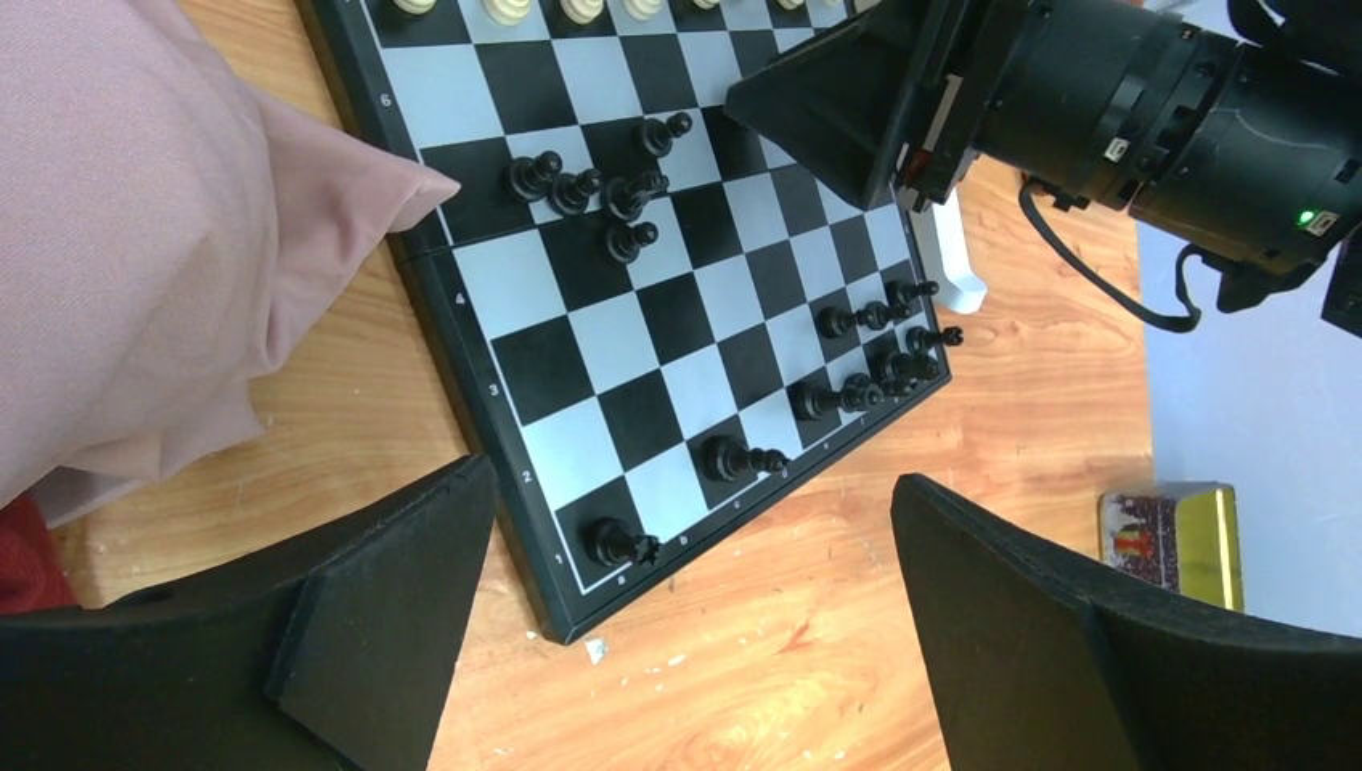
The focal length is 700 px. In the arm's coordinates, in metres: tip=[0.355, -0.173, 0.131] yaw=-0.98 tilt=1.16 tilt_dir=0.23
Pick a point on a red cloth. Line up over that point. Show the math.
Red cloth: pixel (36, 587)
Spot straight below the gripper: (493, 484)
Offset right in the image ~ -0.108 m
Offset up in the image ~ -0.024 m
Image right, in the arm's axes = (cos(yaw), sin(yaw)) = (cos(-0.98), sin(-0.98)) = (0.557, -0.830)
Image up, in the arm's axes = (-sin(yaw), cos(yaw)) = (0.830, 0.557)
Move = offset right * image right + offset up * image up = -0.108 * (0.557, -0.830) + (-0.024) * (0.830, 0.557) = (-0.080, 0.076) m
Target = tip + move = (0.355, -0.173) + (-0.080, 0.076) = (0.275, -0.097) m
Length of the move = sqrt((-0.080)**2 + 0.076**2) = 0.110 m
Lined up to begin with (within 0.02 m)? 0.110 >= 0.02, so no
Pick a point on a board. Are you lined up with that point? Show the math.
Board: pixel (612, 362)
Spot straight below the gripper: (493, 484)
Offset right in the image ~ 0.043 m
Offset up in the image ~ 0.047 m
Image right, in the arm's axes = (cos(yaw), sin(yaw)) = (cos(-0.98), sin(-0.98)) = (0.557, -0.830)
Image up, in the arm's axes = (-sin(yaw), cos(yaw)) = (0.830, 0.557)
Move = offset right * image right + offset up * image up = 0.043 * (0.557, -0.830) + 0.047 * (0.830, 0.557) = (0.063, -0.010) m
Target = tip + move = (0.355, -0.173) + (0.063, -0.010) = (0.418, -0.183) m
Length of the move = sqrt(0.063**2 + (-0.010)**2) = 0.064 m
Lined up (within 0.02 m)? 0.064 >= 0.02, so no
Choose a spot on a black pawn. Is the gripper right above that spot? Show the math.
Black pawn: pixel (532, 172)
Spot straight below the gripper: (493, 484)
Offset right in the image ~ -0.001 m
Offset up in the image ~ 0.104 m
Image right, in the arm's axes = (cos(yaw), sin(yaw)) = (cos(-0.98), sin(-0.98)) = (0.557, -0.830)
Image up, in the arm's axes = (-sin(yaw), cos(yaw)) = (0.830, 0.557)
Move = offset right * image right + offset up * image up = -0.001 * (0.557, -0.830) + 0.104 * (0.830, 0.557) = (0.086, 0.059) m
Target = tip + move = (0.355, -0.173) + (0.086, 0.059) = (0.441, -0.114) m
Length of the move = sqrt(0.086**2 + 0.059**2) = 0.104 m
Lined up (within 0.02 m)? 0.104 >= 0.02, so no
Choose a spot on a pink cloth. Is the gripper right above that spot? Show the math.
Pink cloth: pixel (201, 209)
Spot straight below the gripper: (493, 484)
Offset right in the image ~ -0.091 m
Offset up in the image ~ 0.040 m
Image right, in the arm's axes = (cos(yaw), sin(yaw)) = (cos(-0.98), sin(-0.98)) = (0.557, -0.830)
Image up, in the arm's axes = (-sin(yaw), cos(yaw)) = (0.830, 0.557)
Move = offset right * image right + offset up * image up = -0.091 * (0.557, -0.830) + 0.040 * (0.830, 0.557) = (-0.017, 0.098) m
Target = tip + move = (0.355, -0.173) + (-0.017, 0.098) = (0.338, -0.075) m
Length of the move = sqrt((-0.017)**2 + 0.098**2) = 0.099 m
Lined up (within 0.02 m)? 0.099 >= 0.02, so no
